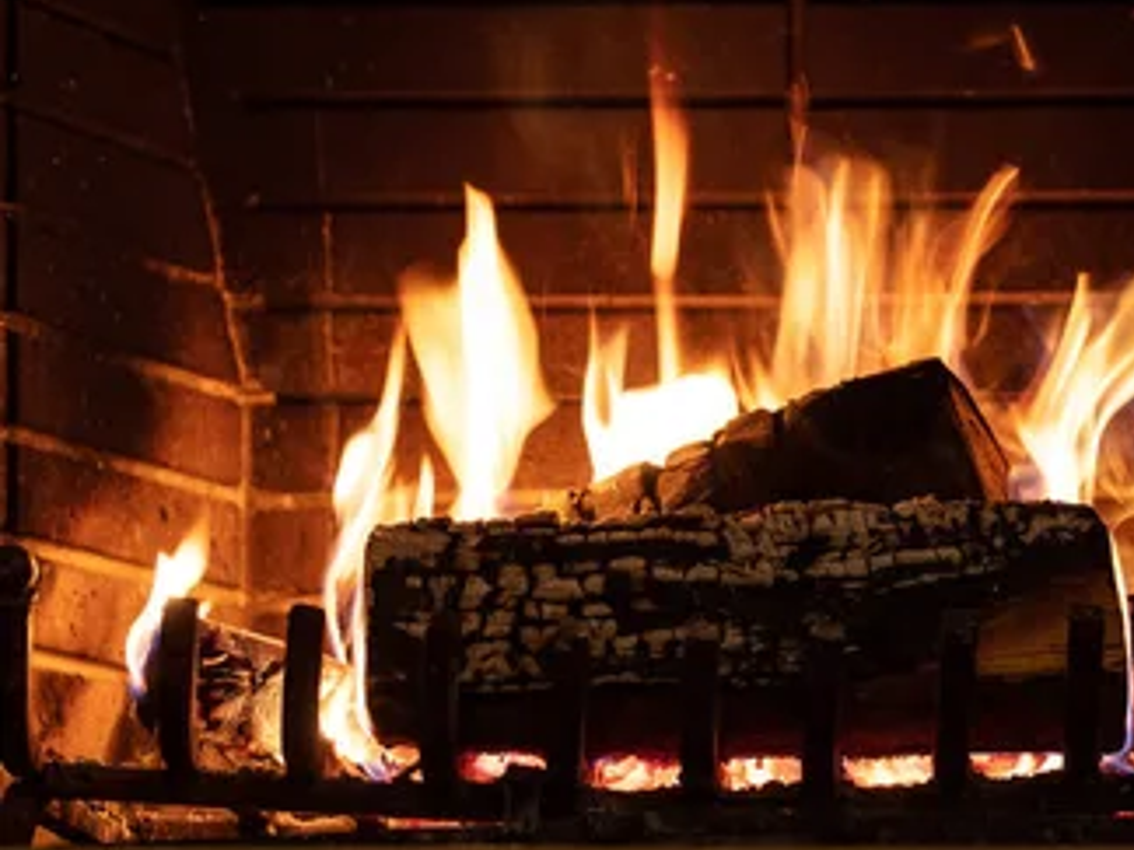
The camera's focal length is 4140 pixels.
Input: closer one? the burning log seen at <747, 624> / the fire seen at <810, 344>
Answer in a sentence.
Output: Of the burning log seen at <747, 624> and the fire seen at <810, 344>, nearest the camera position is the burning log.
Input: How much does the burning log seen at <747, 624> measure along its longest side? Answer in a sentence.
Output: The longest measurement of the burning log seen at <747, 624> is around 0.38 m.
